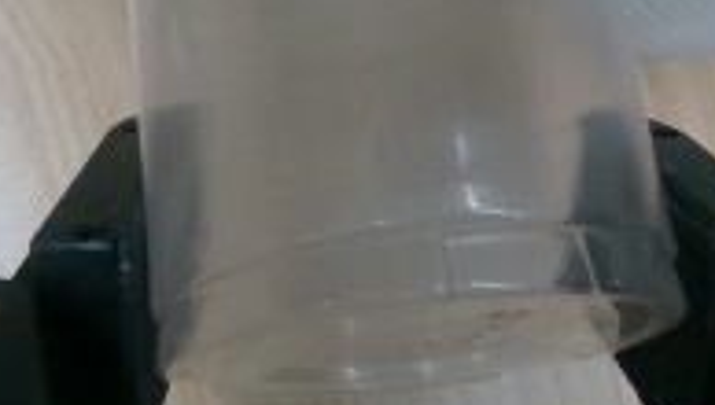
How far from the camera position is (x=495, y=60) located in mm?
74

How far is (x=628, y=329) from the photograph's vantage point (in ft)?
0.28

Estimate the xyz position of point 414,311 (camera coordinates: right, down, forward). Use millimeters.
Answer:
(5, 9, 70)

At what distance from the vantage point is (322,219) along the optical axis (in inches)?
2.75

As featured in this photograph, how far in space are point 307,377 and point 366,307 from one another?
0.02 meters

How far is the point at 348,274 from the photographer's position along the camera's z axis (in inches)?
2.71

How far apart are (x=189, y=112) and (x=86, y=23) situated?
105 millimetres

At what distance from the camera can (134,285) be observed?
0.08 m

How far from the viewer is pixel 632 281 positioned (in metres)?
0.07

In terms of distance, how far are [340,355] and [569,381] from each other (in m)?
0.14

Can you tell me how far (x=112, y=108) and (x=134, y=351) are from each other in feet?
0.35

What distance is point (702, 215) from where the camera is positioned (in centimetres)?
8.4

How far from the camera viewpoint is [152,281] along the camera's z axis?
0.08 metres

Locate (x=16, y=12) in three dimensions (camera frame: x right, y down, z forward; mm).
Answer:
(-73, -40, 164)

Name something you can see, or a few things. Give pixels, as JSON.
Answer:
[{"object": "single clear cup", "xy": [385, 38]}]
